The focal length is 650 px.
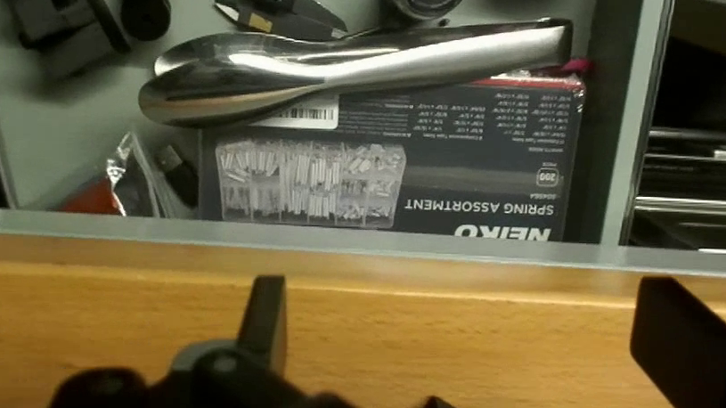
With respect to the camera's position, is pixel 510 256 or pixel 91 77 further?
pixel 91 77

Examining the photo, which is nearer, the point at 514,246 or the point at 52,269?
the point at 52,269

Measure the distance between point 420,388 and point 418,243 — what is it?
0.068m

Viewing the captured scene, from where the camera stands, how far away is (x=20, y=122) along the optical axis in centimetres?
37.0

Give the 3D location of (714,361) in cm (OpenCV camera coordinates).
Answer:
(6.8, 3.1, 12.9)

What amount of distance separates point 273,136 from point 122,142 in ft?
0.262

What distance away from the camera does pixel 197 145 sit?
0.378 meters

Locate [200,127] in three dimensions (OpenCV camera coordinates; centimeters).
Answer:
(-8.3, -3.9, 32.9)

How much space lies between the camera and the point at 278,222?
0.363 metres

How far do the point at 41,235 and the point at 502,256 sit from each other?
20.0 centimetres

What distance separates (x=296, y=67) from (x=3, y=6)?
6.69 inches

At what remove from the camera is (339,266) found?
10.48 inches

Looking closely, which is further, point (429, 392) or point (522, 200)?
point (522, 200)

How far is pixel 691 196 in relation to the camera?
1.421 ft

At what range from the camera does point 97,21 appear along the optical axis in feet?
1.080

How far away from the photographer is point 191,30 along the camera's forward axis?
36.3cm

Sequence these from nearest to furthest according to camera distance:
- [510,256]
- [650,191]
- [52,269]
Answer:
[52,269] < [510,256] < [650,191]

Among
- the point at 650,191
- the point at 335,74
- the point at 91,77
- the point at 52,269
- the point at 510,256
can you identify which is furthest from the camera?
the point at 650,191

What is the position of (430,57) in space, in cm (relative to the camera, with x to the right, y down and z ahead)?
(3.4, -7.5, 33.6)

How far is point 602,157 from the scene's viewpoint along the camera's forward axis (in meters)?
0.350

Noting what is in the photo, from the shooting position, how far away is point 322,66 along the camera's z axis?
12.89 inches

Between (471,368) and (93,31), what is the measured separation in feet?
0.812

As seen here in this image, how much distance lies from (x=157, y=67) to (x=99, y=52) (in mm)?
30
